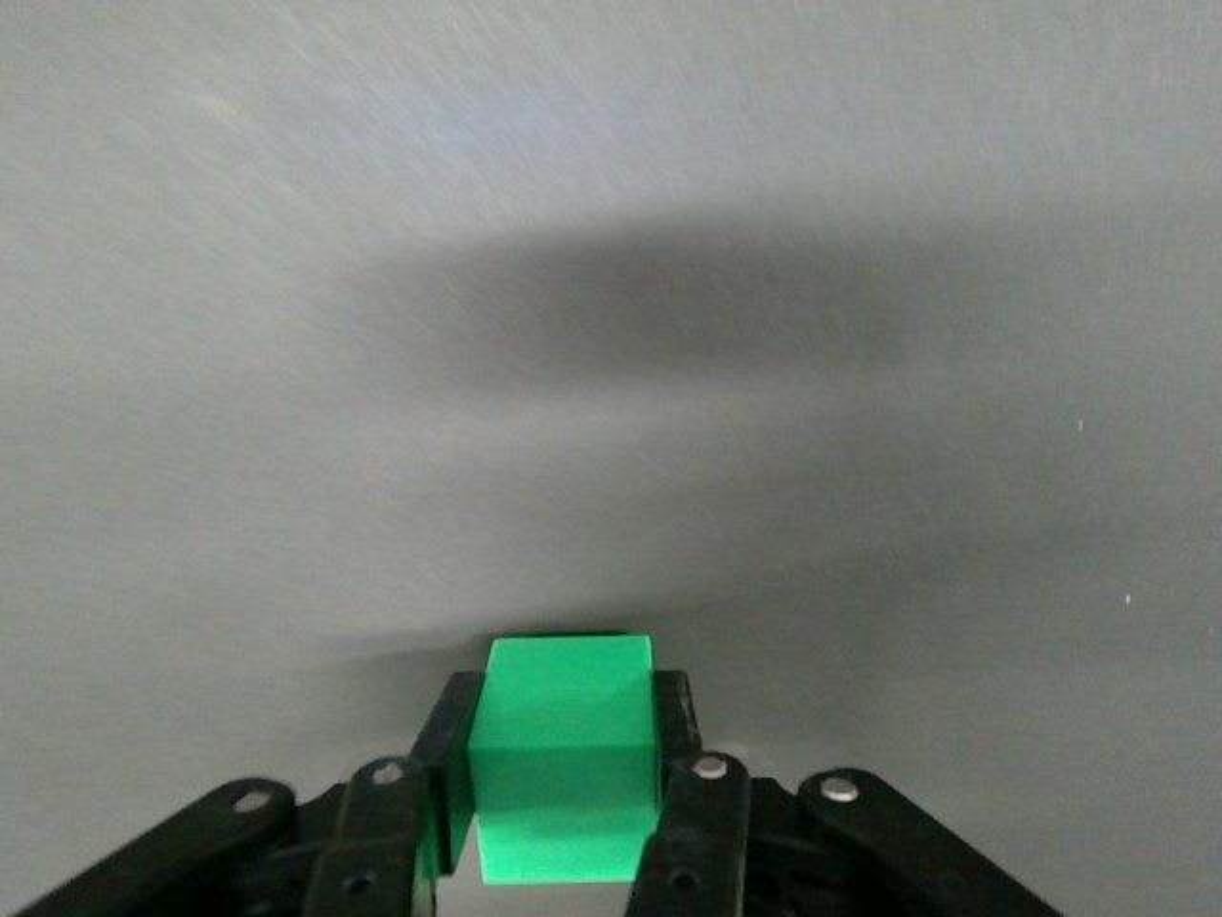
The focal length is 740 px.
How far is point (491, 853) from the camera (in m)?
0.141
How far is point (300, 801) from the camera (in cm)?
18.1
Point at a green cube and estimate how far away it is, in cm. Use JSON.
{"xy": [564, 759], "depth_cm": 13.6}
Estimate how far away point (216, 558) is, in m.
0.158
